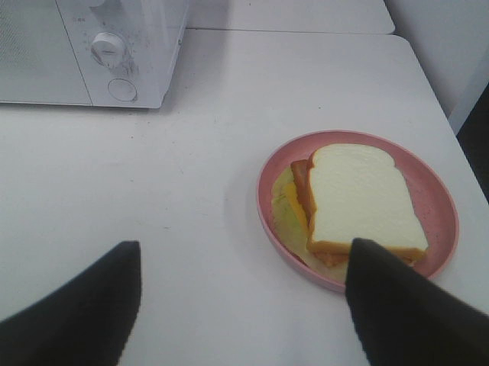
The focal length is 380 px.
Input: Left of the end effector or right of it, where's the round pink plate at column 435, row 179?
Output: right
Input: State the lateral offset of the sandwich at column 363, row 194 with respect to the gripper tips. In millimeters, please.
Output: 125 right
